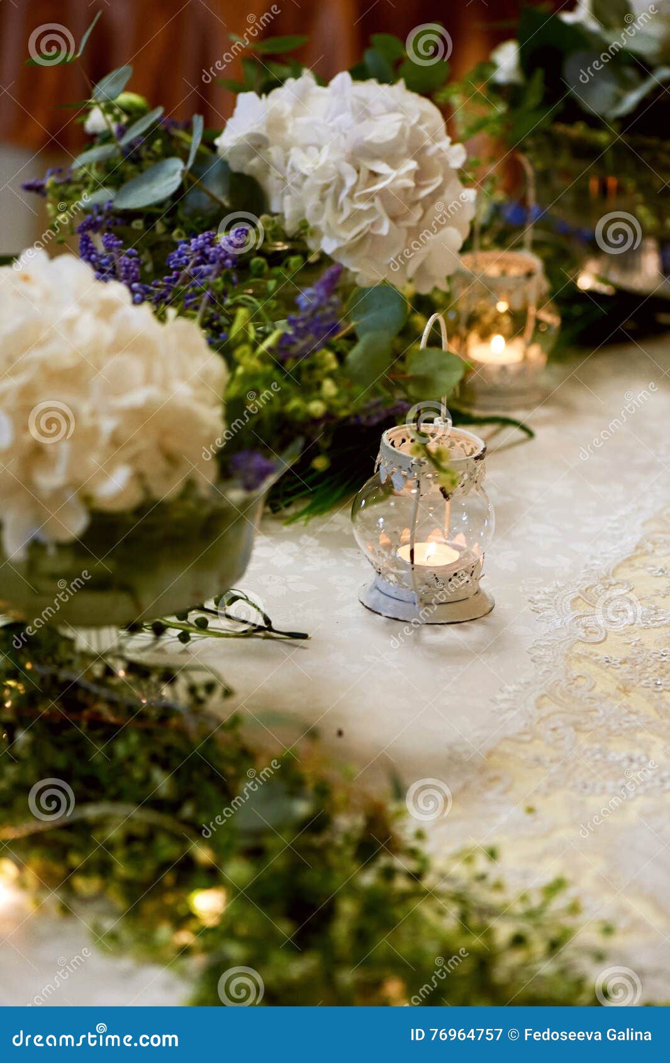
Using depth, how far is the white hydrangea flower at (357, 173) from the lantern metal base at (429, 611)? (Unit: cm)
=> 28.3
Now determine: the flower arrangement at (287, 246) or pixel (130, 484), which is farther from the camera?
=> flower arrangement at (287, 246)
Depth estimate for the lantern metal base at (429, 611), please. (Unit: cm)
=> 99.0
Say whether the white hydrangea flower at (357, 173) is located less than 240 cm from the camera that shot this. (Y/N)
=> Y
What's the z-distance of the white metal lantern at (426, 523) from the camera? (Unit: cm)
=> 100.5
How far away does pixel (451, 745) sit from the point where this was shot? (Unit: cm)
=> 88.8
